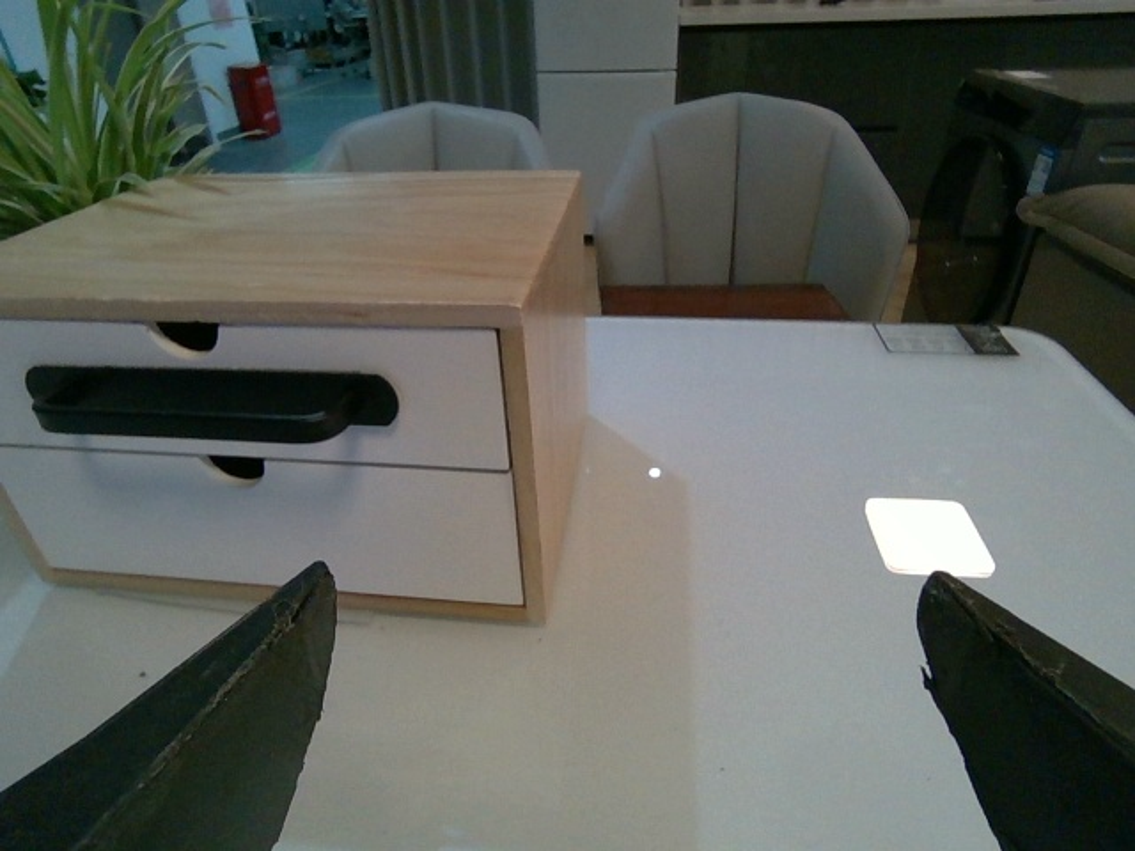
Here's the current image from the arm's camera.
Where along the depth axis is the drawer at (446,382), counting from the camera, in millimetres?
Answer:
Around 344 millimetres.
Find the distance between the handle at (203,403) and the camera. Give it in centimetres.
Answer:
Around 34 centimetres.
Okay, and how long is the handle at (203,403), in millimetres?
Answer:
Around 188 millimetres.
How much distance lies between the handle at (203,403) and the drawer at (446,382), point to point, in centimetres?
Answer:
Around 12 centimetres.
